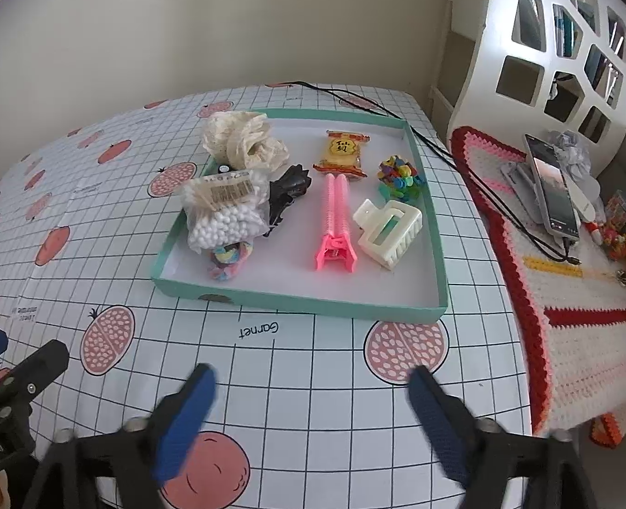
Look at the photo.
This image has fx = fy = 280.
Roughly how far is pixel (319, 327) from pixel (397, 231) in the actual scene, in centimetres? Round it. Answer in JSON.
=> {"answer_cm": 10}
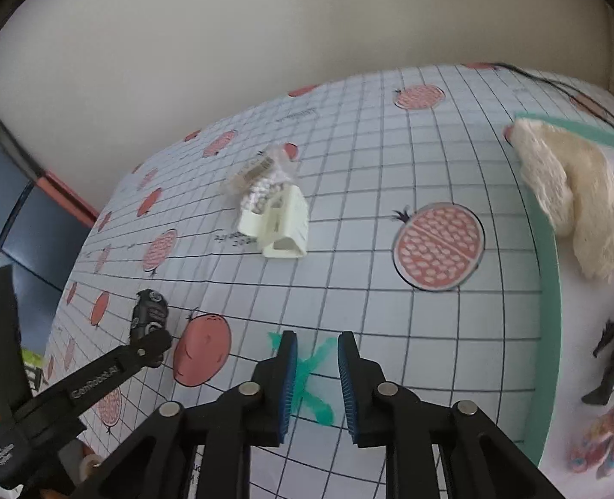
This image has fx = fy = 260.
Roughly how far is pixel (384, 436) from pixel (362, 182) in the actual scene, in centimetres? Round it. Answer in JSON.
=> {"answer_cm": 20}
